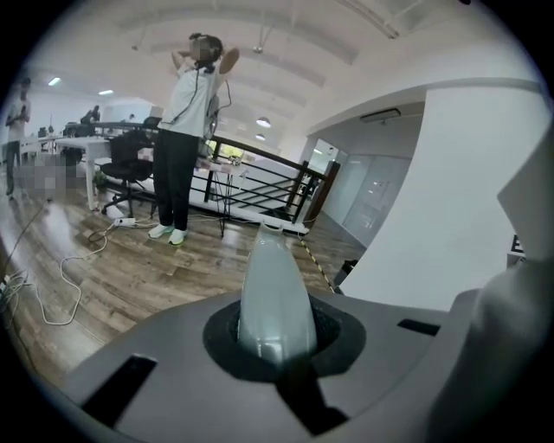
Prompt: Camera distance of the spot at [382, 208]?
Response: 2729 millimetres.

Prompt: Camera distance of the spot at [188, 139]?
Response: 711 millimetres.

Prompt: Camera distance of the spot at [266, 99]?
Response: 3761 millimetres.

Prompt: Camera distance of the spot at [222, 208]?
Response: 1803 millimetres.

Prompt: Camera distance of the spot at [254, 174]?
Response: 1807 millimetres.

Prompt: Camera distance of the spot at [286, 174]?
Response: 2036 millimetres.

